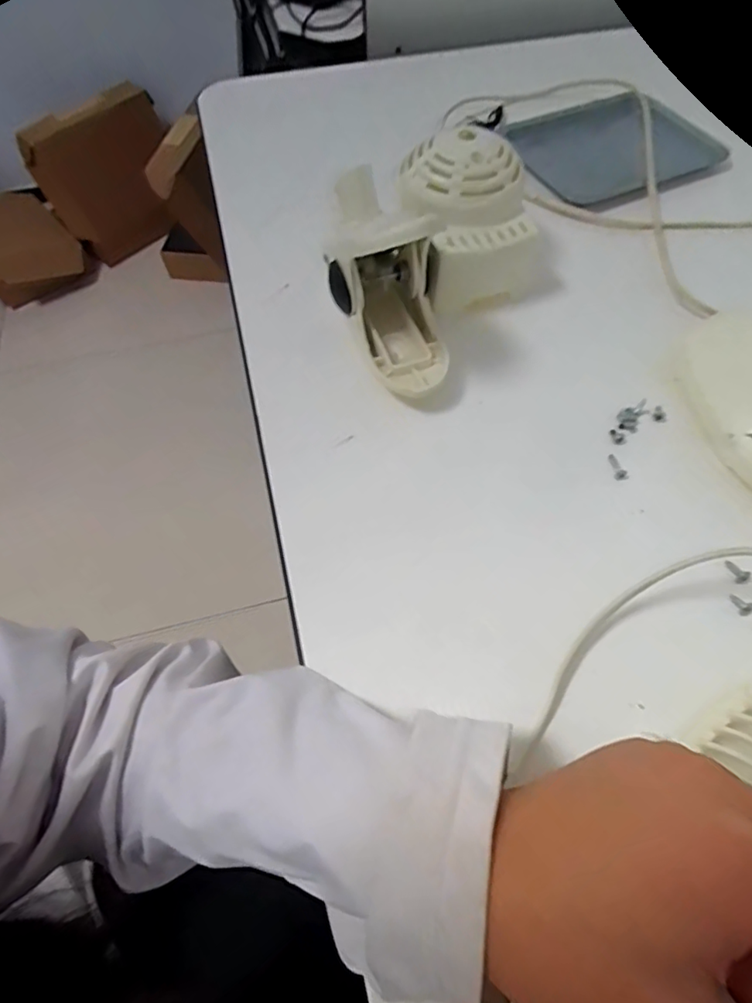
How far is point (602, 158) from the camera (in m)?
0.45
